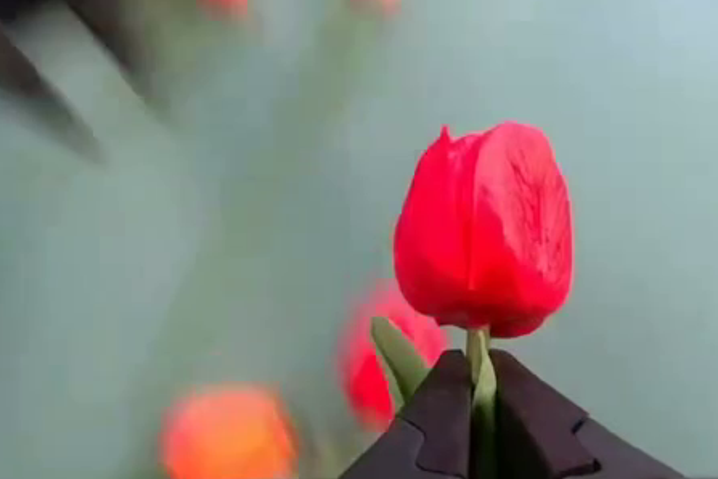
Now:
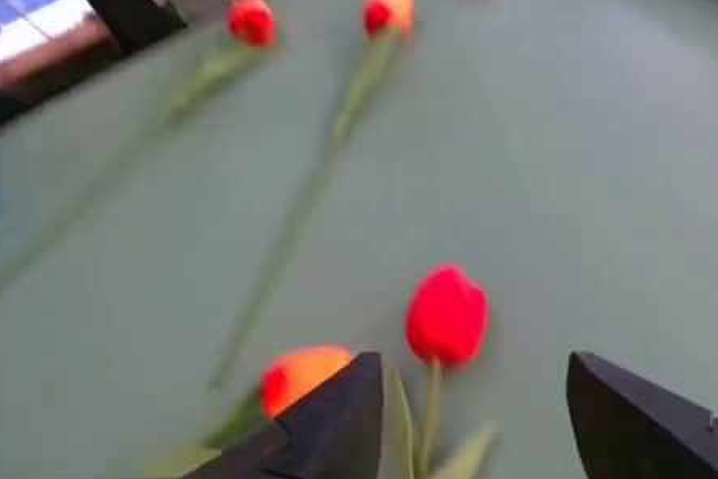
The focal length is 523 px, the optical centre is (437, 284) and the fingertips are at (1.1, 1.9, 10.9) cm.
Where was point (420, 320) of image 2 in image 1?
[356, 370]
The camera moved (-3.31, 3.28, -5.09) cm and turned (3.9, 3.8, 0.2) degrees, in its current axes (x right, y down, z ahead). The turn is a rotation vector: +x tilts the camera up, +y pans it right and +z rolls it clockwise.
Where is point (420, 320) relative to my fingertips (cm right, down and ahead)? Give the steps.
In image 1: (356, 370)
Lens distortion: small
Without the rotation = (356, 370) rotated by (-3.9, -3.8, -0.2) degrees = (319, 409)
Parallax in x = 319 - 420 = -101 px
Pixels from centre = 319 - 437 = -118 px
Depth = (focal length * move right - pixels from centre * move ahead) / parallax = (523 * (-3.31) - (-118) * (-5.09)) / (-101) = (-1731.13 - 600.62) / (-101) = -2331.75 / (-101) = 23.1 cm
Right of the camera = (x - centre x) * depth / focal length = (420 - 437) * 23.1 / 523 = -0.8 cm
Down from the camera = (y - centre y) * depth / focal length = (320 - 284) * 23.1 / 523 = 1.6 cm
Offset = (right, down, depth) - fingertips = (-0.8, 1.6, 23.1) - (1.1, 1.9, 10.9) = (-1.9, -0.3, 12.2) cm
Would the fingertips close on that exact spot? no
